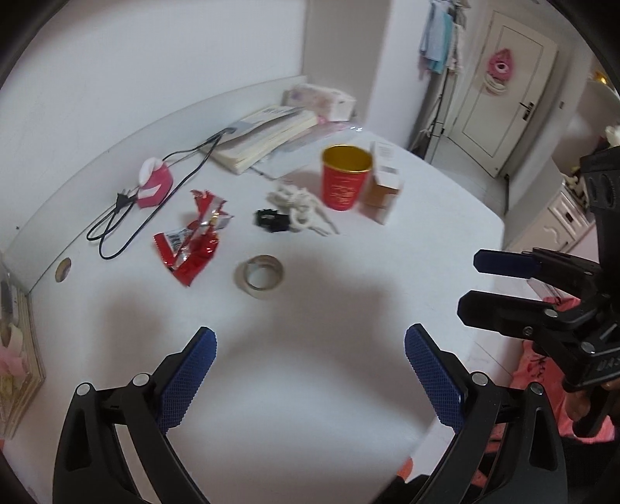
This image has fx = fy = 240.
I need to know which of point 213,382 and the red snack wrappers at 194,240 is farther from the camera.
red snack wrappers at 194,240

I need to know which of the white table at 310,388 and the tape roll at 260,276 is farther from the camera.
tape roll

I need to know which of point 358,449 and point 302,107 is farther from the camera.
point 302,107

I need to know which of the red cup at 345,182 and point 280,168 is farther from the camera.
point 280,168

